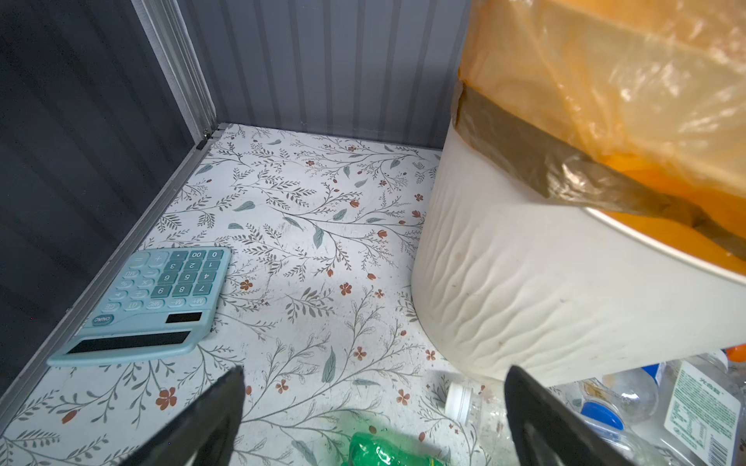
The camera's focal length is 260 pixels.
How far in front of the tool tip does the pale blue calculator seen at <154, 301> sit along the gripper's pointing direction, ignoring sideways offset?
6.6 inches along the approach axis.
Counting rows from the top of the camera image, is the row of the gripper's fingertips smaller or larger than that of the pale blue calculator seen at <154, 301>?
The row number is larger for the gripper's fingertips.
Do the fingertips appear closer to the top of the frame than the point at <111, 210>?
No.
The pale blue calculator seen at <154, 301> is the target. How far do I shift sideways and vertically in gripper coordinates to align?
Move the gripper 9.4 inches left and 4.1 inches down.
